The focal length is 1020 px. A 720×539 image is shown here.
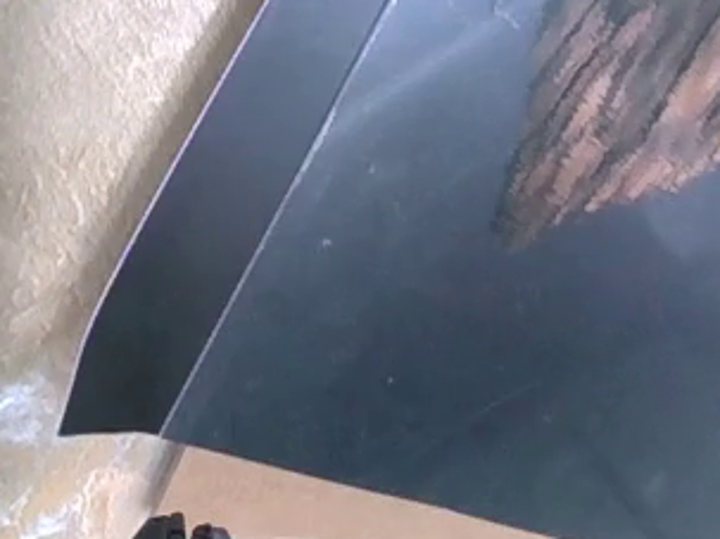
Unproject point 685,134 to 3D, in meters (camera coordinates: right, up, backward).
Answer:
(0.059, 0.024, -0.198)

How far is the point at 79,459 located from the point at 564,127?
10.7cm

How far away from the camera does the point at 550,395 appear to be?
0.746 ft

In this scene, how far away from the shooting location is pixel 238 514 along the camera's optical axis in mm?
213

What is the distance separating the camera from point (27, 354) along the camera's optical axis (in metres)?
0.171

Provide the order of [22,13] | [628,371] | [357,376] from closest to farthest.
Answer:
1. [22,13]
2. [357,376]
3. [628,371]

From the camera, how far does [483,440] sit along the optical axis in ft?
0.748

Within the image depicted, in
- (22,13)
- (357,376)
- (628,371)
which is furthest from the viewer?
(628,371)

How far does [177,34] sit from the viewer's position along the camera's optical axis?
0.498 feet

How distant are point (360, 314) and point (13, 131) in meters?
0.073

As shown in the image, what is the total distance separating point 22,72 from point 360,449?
4.22 inches

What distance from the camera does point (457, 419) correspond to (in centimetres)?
22.0

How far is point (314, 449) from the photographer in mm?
209

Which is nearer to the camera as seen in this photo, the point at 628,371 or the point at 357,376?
the point at 357,376

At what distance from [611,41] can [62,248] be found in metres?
0.097

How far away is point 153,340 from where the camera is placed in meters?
0.178

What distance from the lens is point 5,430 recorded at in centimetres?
17.8

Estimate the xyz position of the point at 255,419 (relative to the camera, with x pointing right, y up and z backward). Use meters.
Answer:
(-0.021, -0.029, -0.198)

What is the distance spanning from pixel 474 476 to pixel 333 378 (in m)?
0.054

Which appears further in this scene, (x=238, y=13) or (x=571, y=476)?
(x=571, y=476)

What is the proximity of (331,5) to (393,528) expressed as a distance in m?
0.127

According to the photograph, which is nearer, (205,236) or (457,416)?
(205,236)

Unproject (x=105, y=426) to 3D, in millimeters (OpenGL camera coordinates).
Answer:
(-47, -29, -184)
